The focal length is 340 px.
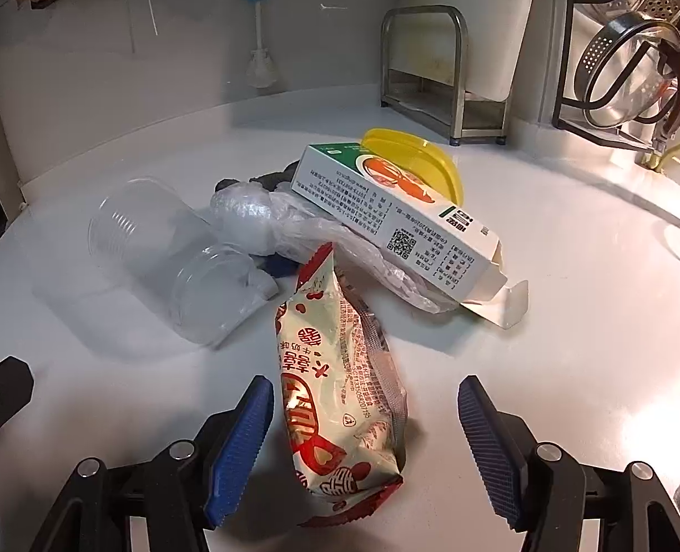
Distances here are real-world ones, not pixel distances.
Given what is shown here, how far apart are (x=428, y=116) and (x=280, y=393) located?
385 millimetres

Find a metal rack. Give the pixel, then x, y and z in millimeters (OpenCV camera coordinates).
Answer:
(460, 78), at (122, -212, 302)

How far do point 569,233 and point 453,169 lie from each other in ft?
0.393

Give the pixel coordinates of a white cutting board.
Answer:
(480, 7)

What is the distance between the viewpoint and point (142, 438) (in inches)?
4.73

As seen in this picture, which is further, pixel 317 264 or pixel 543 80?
pixel 543 80

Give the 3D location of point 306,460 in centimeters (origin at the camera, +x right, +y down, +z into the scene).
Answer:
(-1.1, 5.3, 8.9)

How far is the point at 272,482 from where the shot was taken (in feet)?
0.352

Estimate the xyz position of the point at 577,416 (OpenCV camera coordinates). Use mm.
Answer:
(103, 60, 113)

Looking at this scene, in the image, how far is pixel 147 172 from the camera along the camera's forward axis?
1.224ft

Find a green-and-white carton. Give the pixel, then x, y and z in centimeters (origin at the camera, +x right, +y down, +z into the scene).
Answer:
(397, 208), at (2.4, -2.9, 14.2)

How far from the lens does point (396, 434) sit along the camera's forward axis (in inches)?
4.38

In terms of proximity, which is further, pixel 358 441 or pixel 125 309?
pixel 125 309

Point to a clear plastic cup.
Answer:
(168, 264)

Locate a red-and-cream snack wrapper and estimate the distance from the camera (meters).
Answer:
[341,397], 0.112 meters

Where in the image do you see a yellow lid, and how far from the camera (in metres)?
[413, 153], 0.180 metres

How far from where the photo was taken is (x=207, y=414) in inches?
5.12

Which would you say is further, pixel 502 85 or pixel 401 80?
pixel 401 80

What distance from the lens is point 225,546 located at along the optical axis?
0.286 feet

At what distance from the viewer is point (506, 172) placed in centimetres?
30.2

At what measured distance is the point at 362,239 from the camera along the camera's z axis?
0.144m

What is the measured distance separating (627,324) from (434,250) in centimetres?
13.6

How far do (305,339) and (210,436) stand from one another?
0.057m
